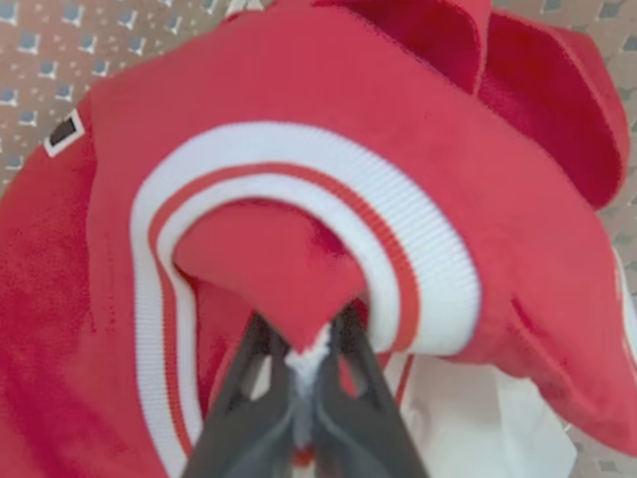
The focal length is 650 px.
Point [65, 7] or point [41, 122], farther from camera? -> point [41, 122]
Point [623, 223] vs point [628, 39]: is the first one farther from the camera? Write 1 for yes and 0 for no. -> 1
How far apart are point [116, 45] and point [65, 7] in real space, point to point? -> roughly 2.7cm
